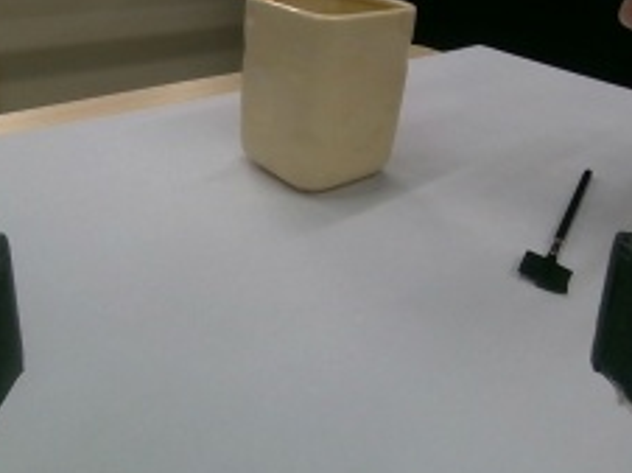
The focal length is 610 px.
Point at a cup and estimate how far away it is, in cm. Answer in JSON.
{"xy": [328, 37], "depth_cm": 32.7}
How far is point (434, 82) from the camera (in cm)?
59.6
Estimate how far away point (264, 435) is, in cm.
22.1
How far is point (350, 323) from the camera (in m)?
0.278
